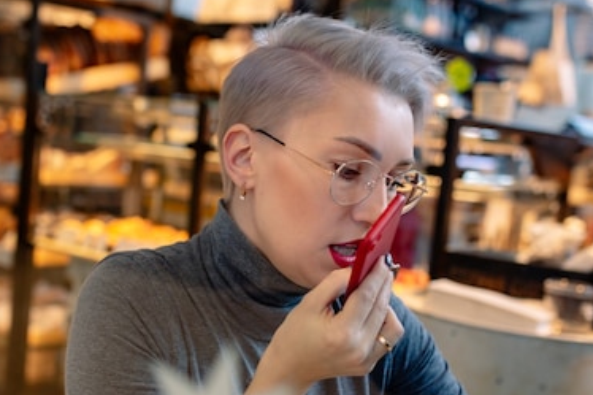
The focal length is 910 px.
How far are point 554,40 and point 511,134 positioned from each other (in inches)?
23.7

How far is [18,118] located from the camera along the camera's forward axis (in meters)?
3.45

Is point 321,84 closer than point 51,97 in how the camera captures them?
Yes

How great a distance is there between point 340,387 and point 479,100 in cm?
180

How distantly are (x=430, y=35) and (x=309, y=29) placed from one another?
12.4ft

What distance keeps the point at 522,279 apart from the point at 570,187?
0.99 meters

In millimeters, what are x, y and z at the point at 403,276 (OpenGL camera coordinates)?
(240, -178, -2057)

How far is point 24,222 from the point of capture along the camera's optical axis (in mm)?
3178

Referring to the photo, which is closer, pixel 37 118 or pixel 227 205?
pixel 227 205

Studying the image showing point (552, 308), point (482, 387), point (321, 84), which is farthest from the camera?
point (552, 308)

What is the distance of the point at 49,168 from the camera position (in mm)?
3408

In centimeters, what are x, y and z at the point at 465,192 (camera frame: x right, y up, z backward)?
(50, 1, -275)

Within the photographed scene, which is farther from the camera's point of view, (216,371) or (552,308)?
(552,308)

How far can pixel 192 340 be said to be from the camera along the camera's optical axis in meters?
0.96

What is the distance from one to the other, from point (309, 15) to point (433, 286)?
0.67m

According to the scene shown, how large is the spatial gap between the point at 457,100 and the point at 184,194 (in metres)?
1.66

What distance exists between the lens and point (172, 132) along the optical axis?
311 cm

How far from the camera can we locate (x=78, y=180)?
10.9 feet

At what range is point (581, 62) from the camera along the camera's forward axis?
358 cm

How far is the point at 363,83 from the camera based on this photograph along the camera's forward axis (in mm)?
934

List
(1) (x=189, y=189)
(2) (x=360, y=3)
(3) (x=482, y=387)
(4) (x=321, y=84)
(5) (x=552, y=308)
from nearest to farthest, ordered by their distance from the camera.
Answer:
(4) (x=321, y=84)
(3) (x=482, y=387)
(5) (x=552, y=308)
(1) (x=189, y=189)
(2) (x=360, y=3)

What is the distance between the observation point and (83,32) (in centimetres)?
442

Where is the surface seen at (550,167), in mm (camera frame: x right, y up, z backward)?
(801, 93, -2935)
